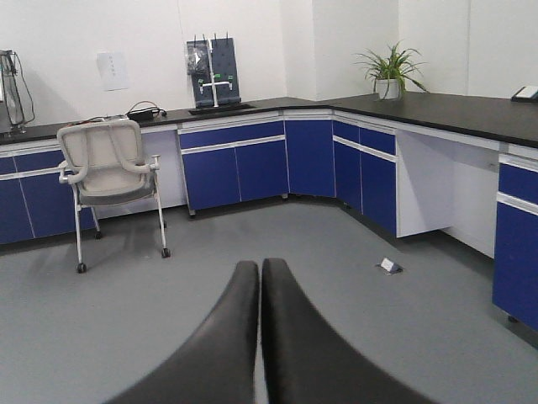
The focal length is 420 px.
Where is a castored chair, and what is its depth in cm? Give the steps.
Location: (108, 164)
Endpoints: (73, 198), (157, 182)
Size in the image = sqrt((157 - 73)^2 + (198 - 182)^2) = 86 px
True size: about 48.6 cm
Depth = focal length * true size / size in the image = 420 * 48.6 / 86 = 237.3 cm
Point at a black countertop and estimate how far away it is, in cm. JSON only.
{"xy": [453, 109], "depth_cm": 204.5}
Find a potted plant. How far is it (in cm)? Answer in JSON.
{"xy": [387, 71], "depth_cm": 271.1}
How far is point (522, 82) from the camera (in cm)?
211.9
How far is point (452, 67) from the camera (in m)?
2.586
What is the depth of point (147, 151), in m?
3.180
